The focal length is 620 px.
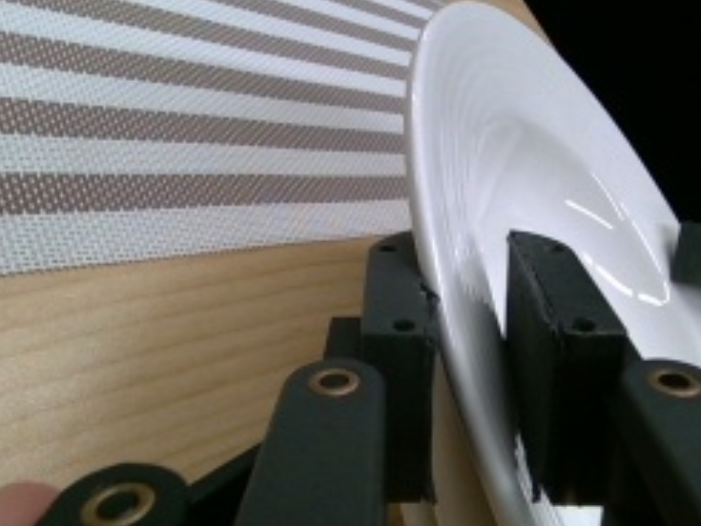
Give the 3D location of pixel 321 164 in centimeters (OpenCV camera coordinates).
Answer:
(-1.0, -3.6, 22.6)

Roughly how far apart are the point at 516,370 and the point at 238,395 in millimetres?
84

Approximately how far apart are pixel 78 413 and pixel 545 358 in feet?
0.32

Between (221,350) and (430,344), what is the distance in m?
0.09

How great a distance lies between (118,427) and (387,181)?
14.5 centimetres

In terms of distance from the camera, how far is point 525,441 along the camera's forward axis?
8.8 centimetres

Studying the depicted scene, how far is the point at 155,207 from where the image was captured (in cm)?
17.1

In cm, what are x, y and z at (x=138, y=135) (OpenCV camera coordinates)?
(-5.9, -3.6, 17.9)

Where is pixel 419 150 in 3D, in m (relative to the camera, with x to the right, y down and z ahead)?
(0.011, -0.018, 0.097)

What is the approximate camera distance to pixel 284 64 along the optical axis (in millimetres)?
245

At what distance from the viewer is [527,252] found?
0.10m

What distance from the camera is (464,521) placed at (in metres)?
0.09

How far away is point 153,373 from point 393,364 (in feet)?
0.28

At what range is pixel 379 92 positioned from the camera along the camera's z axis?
280 mm

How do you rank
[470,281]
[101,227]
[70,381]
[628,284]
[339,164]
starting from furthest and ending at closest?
[339,164], [628,284], [101,227], [70,381], [470,281]

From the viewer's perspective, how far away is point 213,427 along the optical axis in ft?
0.49

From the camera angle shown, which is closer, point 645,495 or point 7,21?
point 645,495

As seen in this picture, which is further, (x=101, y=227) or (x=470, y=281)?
(x=101, y=227)

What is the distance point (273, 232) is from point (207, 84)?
58 millimetres

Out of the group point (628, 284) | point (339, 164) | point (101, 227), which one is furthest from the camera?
point (339, 164)

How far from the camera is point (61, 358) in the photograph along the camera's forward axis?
136mm

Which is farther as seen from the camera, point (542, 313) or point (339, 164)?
point (339, 164)

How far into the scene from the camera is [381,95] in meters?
0.28
